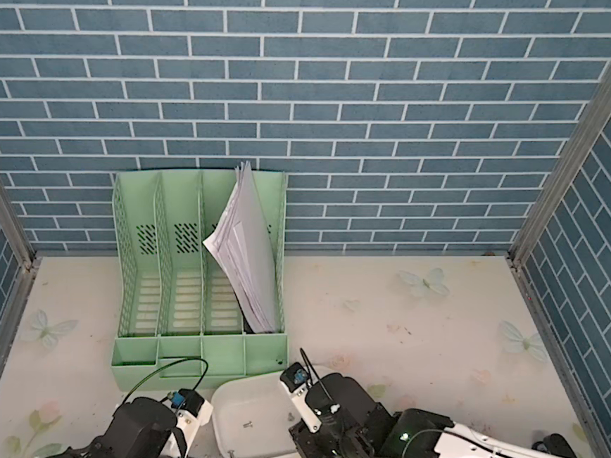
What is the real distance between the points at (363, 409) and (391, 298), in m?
0.588
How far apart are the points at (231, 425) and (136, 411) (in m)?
0.410
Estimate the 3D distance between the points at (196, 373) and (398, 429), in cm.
47.9
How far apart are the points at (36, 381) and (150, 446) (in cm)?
53.9
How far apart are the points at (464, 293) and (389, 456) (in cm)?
70.7
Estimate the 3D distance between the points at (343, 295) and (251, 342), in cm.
28.4
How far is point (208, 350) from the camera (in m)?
0.999
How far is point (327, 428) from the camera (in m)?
0.635
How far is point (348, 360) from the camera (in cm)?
104.6
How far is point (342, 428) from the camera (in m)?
0.620
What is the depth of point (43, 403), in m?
0.985
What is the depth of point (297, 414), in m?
0.962
